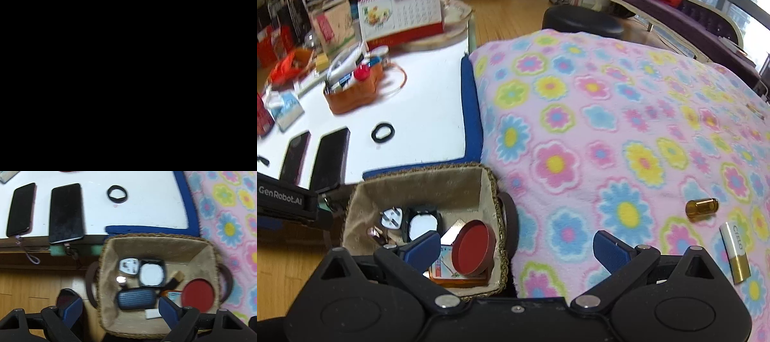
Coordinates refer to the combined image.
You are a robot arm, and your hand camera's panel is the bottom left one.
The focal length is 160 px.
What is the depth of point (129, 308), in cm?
32.4
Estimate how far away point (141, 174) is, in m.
0.381
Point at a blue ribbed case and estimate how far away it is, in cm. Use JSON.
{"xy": [137, 299], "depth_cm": 32.3}
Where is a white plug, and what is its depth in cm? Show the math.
Position in the image: (129, 267)
Edges: (119, 266), (139, 266)
Size in the image = 139 − 119 = 20 px
Real size ≈ 4.2 cm
Depth = focal length × real size / size in the image = 160 × 4.2 / 20 = 33.6 cm
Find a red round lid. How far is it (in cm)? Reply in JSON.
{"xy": [198, 295], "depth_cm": 29.1}
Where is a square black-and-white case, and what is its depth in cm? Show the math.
Position in the image: (151, 275)
Edges: (151, 287), (153, 259)
Size in the image = √((153 − 151)² + (287 − 259)²) = 28 px
Real size ≈ 6.2 cm
Depth = focal length × real size / size in the image = 160 × 6.2 / 28 = 35.4 cm
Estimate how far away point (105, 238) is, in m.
0.336
